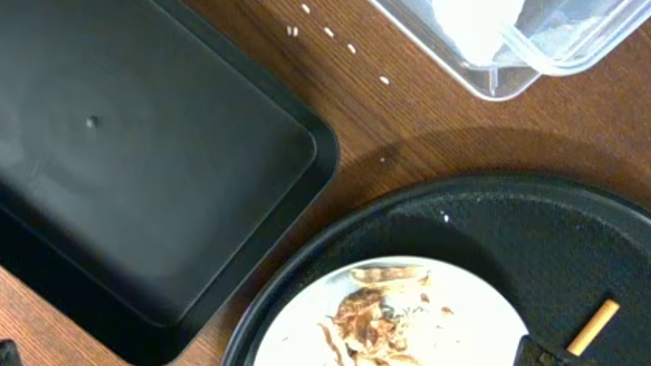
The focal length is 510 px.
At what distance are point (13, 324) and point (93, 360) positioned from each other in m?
0.06

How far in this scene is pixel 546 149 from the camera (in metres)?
0.34

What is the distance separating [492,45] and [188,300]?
0.25m

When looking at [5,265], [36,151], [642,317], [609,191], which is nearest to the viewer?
[5,265]

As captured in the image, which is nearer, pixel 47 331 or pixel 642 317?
pixel 47 331

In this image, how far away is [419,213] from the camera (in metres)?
0.34

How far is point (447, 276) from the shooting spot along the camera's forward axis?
0.34 m

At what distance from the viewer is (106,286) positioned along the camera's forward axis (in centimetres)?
32.5

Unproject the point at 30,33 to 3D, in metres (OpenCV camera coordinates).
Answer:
(-0.187, -0.095, 0.300)

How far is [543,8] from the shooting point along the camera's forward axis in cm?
32.5

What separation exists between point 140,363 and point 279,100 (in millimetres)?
184

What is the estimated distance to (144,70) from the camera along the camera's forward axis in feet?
1.02

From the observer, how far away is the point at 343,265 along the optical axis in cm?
33.3

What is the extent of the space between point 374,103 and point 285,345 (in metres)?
0.17

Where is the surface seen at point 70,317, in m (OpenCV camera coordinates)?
(-0.157, 0.083, 0.294)

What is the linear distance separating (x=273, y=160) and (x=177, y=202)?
0.07m

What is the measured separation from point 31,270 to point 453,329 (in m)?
0.28

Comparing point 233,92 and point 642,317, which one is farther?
point 642,317

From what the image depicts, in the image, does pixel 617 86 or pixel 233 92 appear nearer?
pixel 233 92

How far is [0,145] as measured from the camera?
1.008 ft

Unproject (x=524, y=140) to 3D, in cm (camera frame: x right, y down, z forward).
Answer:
(12.7, -2.7, 34.0)

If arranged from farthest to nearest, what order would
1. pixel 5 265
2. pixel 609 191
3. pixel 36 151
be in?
pixel 609 191, pixel 36 151, pixel 5 265

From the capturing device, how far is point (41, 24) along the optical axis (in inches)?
11.83
